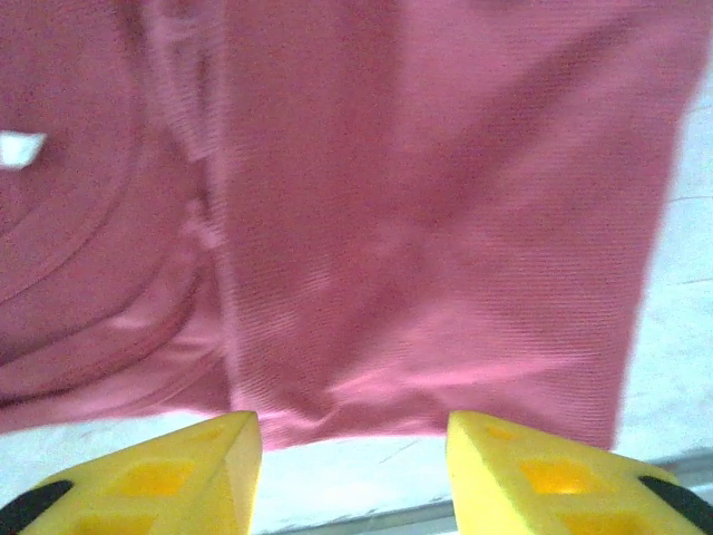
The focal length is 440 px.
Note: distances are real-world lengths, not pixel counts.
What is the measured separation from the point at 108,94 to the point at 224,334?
96mm

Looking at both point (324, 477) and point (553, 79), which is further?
point (324, 477)

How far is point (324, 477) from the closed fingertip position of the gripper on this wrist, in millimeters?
128

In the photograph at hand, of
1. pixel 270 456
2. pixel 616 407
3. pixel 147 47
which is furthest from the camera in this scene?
pixel 270 456

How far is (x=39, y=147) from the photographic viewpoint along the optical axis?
150mm

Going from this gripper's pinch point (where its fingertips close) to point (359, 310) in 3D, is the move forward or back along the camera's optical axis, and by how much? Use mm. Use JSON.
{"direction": "forward", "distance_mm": 72}

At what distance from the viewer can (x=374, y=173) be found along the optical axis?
16.0 centimetres

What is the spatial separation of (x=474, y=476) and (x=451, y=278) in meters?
0.095

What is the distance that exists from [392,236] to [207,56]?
0.090 metres

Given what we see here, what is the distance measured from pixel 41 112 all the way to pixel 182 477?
5.50 inches

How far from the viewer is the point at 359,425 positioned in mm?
181

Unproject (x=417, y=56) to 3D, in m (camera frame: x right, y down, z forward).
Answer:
(0.023, -0.074, 0.151)

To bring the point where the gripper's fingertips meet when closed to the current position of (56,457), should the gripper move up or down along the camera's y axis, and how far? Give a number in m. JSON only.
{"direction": "down", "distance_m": 0.046}

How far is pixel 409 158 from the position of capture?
0.532 ft

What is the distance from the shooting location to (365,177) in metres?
0.159

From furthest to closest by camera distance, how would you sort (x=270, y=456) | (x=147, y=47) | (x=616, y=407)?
1. (x=270, y=456)
2. (x=616, y=407)
3. (x=147, y=47)

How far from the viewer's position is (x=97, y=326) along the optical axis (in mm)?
171

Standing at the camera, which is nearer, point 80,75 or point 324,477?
point 80,75

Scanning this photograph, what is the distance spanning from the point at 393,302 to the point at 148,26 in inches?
4.98

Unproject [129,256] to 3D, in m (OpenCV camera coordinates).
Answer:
(-0.083, -0.005, 0.164)

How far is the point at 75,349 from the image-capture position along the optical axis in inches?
6.81

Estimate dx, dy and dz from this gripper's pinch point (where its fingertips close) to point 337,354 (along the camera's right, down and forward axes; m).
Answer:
(-0.006, -0.003, 0.072)

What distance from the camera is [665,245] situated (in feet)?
0.603

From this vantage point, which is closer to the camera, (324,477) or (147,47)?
(147,47)

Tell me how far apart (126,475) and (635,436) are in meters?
0.235

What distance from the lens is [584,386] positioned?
6.64 inches

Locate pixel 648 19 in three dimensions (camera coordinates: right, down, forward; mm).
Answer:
(99, -83, 144)
